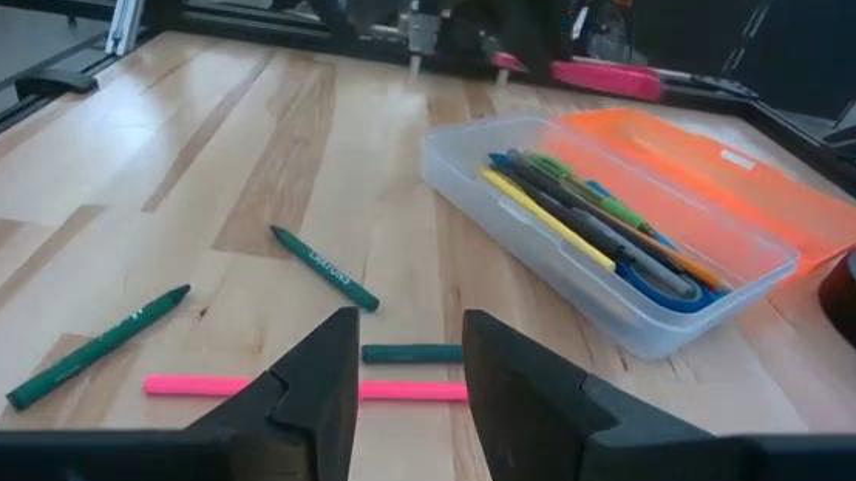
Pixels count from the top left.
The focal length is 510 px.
### A robot computes the horizontal offset from the green pen at (48, 379) to the pink pen at (183, 385) in image pixels, with x increasing rightward. Is that offset negative or positive?
A: positive B: negative
A

### If this image were projected onto a thin screen and watched from behind the screen, would the green pen at (48, 379) appear to the left or right of the pink pen at (183, 385)?
A: left B: right
B

